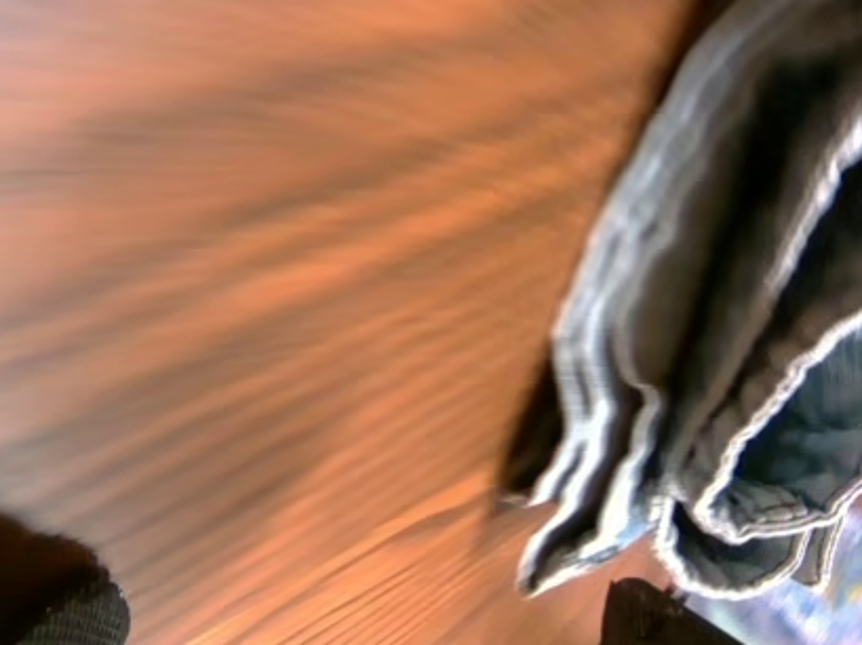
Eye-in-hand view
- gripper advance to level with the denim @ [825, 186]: 8 cm.
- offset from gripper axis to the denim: 10 cm right; 4 cm up.
